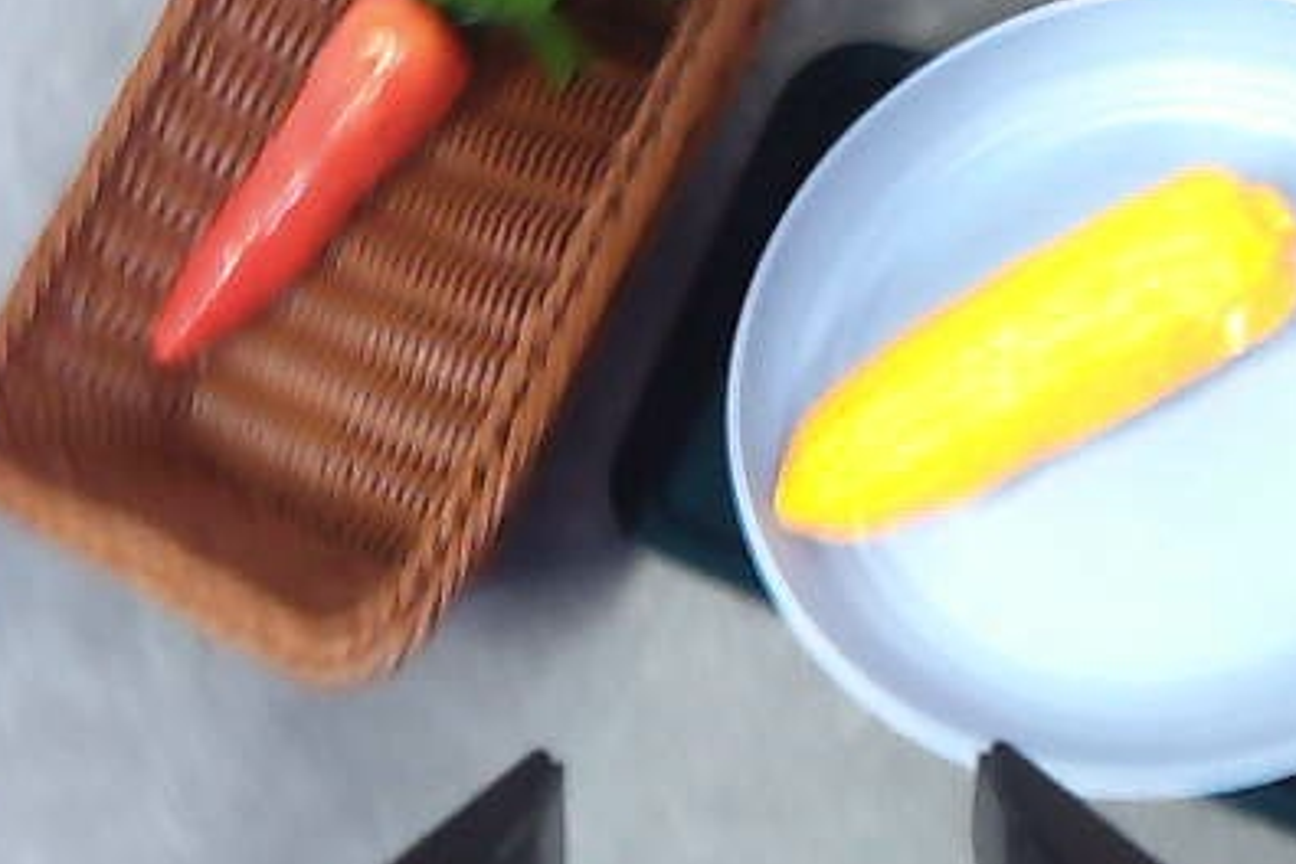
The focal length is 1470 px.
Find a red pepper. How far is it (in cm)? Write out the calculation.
Location: (387, 76)
Edges: (210, 341), (430, 11)
Span in pixels = sqrt((430 - 210)^2 + (341 - 11)^2) = 397 px
True span ≈ 12.1 cm
Distance from the camera = focal length * true span / span in pixels = 1470 * 12.1 / 397 = 44.8 cm
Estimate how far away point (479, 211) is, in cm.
44.6
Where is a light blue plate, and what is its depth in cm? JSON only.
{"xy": [1258, 574], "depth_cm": 33.9}
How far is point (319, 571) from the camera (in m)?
0.401
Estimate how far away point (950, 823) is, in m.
0.354
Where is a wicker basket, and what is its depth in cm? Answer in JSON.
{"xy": [306, 492], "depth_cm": 43.8}
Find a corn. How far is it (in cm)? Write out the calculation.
Location: (1114, 315)
Edges: (776, 503), (1293, 216)
Span in pixels = sqrt((1293 - 776)^2 + (503 - 216)^2) = 591 px
True span ≈ 13.5 cm
Distance from the camera = focal length * true span / span in pixels = 1470 * 13.5 / 591 = 33.6 cm
